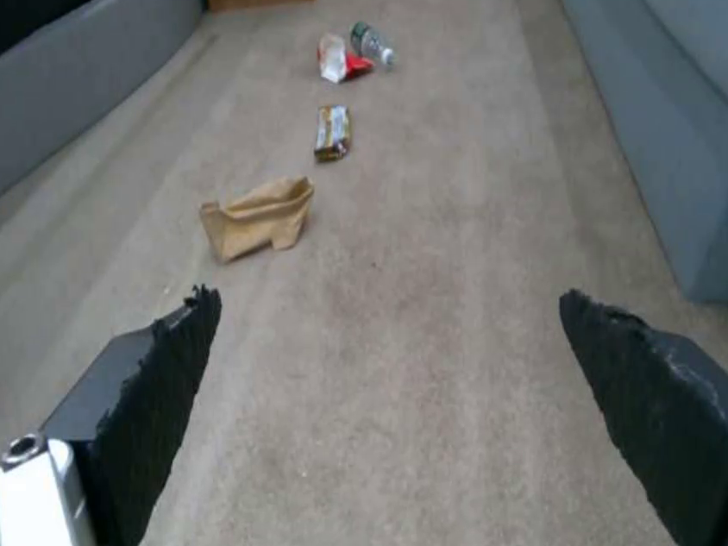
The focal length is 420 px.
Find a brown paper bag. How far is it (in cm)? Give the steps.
Pixel: (269, 215)
Opposite edges: (209, 238), (309, 205)
Size in pixels = sqrt((309 - 209)**2 + (238 - 205)**2) = 105 px
True size ~ 16.7 cm
Distance from the camera = focal length * true size / size in pixels = 420 * 16.7 / 105 = 66.8 cm
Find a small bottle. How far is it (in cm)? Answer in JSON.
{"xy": [370, 44], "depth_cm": 107.5}
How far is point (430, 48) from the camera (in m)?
1.114
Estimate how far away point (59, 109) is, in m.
1.009
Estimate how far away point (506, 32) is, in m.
1.115
